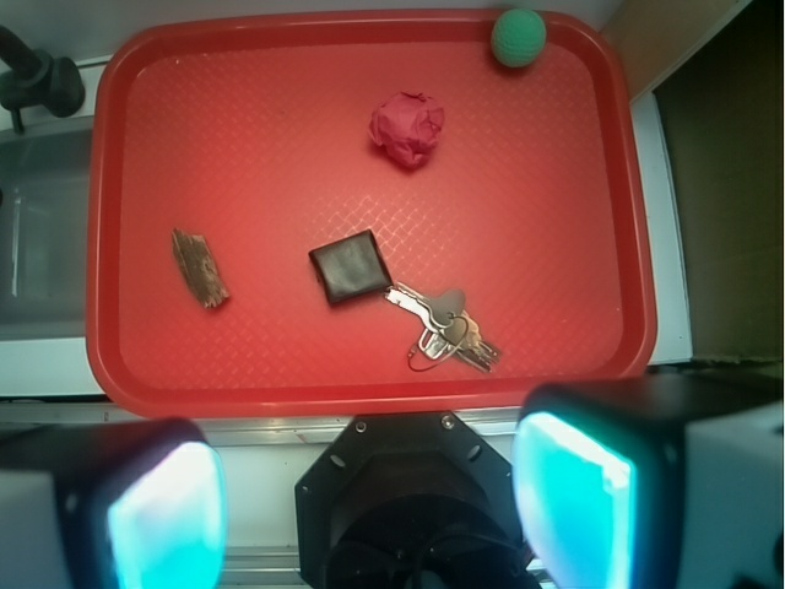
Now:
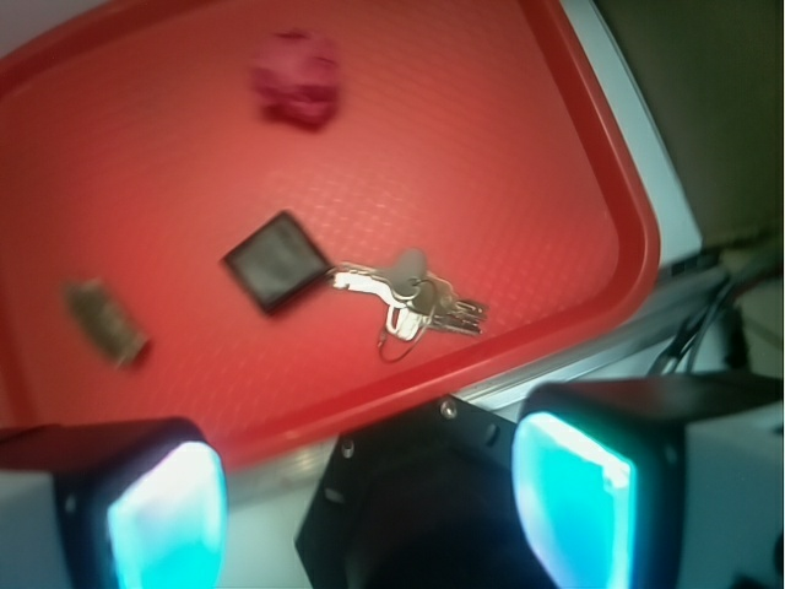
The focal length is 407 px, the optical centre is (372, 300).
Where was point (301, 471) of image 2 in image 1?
[317, 435]
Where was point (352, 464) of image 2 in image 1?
[359, 441]
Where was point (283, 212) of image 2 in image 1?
[368, 231]
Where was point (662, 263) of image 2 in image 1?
[654, 361]
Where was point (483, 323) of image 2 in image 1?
[495, 364]
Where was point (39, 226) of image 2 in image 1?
[168, 178]
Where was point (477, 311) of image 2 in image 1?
[493, 353]
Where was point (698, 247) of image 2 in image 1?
[687, 358]
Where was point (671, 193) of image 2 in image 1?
[678, 307]
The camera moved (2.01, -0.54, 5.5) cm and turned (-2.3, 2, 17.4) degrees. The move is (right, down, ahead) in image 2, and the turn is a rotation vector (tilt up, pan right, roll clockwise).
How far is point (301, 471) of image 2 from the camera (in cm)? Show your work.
In image 1: (317, 435)
Lens distortion: small
With the camera's turn undone = (317, 435) rotated by (2.3, -2, -17.4) degrees = (344, 430)
Disparity in x = 344 − 301 = 43 px
Pixels from centre = 344 − 372 = -28 px
Depth = (focal length × move right − pixels from centre × move ahead) ÷ disparity = (407 × 2.01 − (-28) × 5.5) ÷ 43 = (818.07 − (-154)) ÷ 43 = 972.07 ÷ 43 = 22.6 cm
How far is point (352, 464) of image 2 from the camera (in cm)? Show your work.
In image 1: (359, 441)
Lens distortion: small
With the camera's turn undone = (359, 441) rotated by (2.3, -2, -17.4) degrees = (385, 423)
Disparity in y = 423 − 464 = -41 px
Pixels from centre = 423 − 300 = 123 px
Depth = (focal length × move down − pixels from centre × move ahead) ÷ disparity = (407 × (-0.54) − 123 × 5.5) ÷ (-41) = (-219.78 − 676.5) ÷ (-41) = -896.28 ÷ (-41) = 21.9 cm
